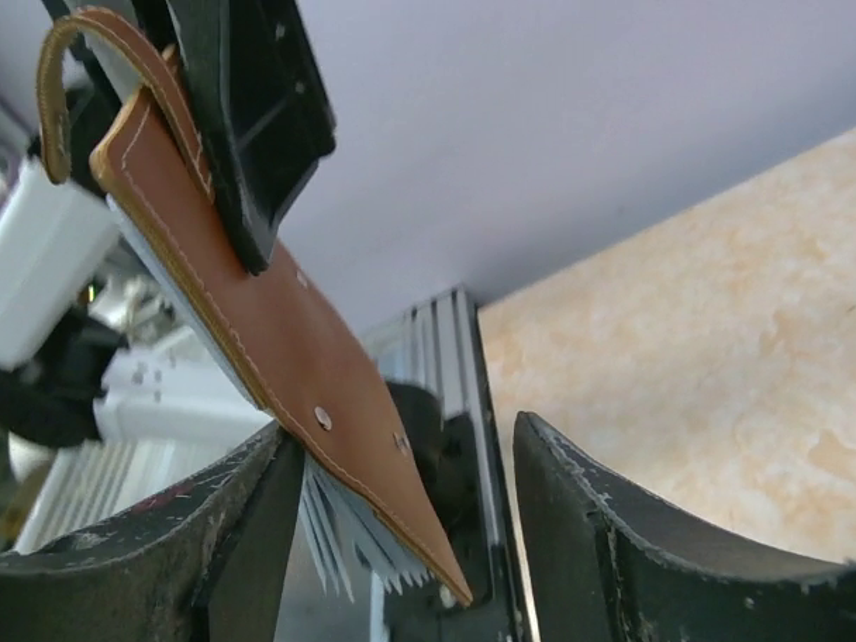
> What distance along the pointing axis separates the jaws from the brown cover near x=307, y=370 in centimeters?
1.9 cm
> What direction, left or right, puts the gripper in line with the brown cover near x=307, y=370?
left
